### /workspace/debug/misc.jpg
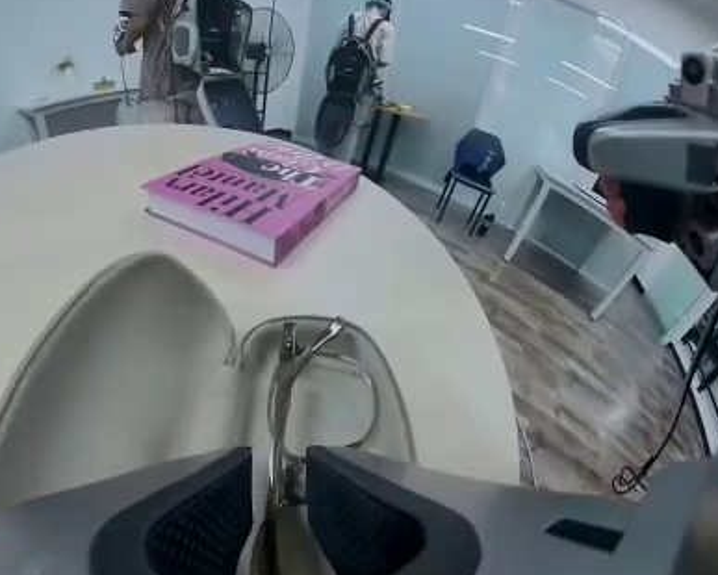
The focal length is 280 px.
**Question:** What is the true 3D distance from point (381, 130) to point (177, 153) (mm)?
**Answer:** 3129 mm

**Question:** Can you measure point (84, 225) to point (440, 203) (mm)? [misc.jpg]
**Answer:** 2998 mm

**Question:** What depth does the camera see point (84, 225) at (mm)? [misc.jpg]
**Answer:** 188 mm

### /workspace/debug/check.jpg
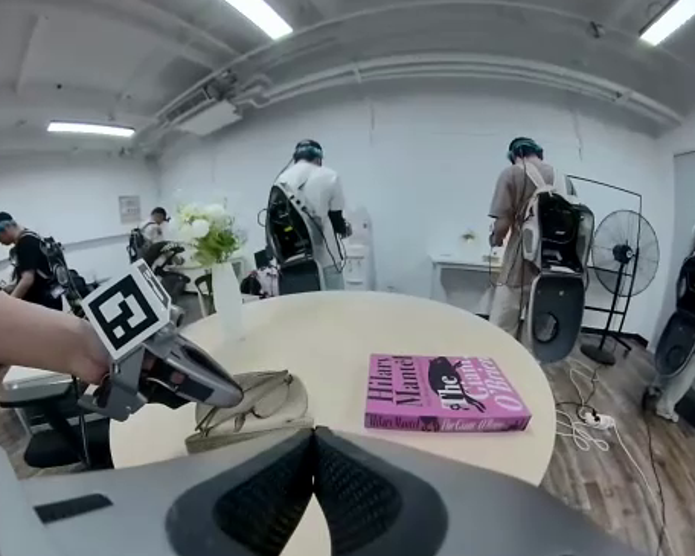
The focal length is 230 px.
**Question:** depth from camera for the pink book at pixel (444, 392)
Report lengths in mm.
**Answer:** 324 mm

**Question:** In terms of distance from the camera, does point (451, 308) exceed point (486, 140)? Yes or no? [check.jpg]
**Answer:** no

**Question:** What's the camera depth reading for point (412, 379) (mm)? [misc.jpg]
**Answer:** 182 mm

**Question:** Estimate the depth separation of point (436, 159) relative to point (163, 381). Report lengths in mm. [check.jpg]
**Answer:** 2299 mm

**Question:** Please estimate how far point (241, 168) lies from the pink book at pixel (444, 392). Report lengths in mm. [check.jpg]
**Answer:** 3784 mm

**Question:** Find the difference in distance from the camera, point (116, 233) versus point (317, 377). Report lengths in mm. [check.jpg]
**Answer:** 2573 mm

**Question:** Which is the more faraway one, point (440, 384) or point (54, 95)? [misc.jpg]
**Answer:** point (54, 95)

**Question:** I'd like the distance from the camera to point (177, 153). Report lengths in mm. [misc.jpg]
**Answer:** 380 mm

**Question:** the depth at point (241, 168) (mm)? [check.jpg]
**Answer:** 3142 mm

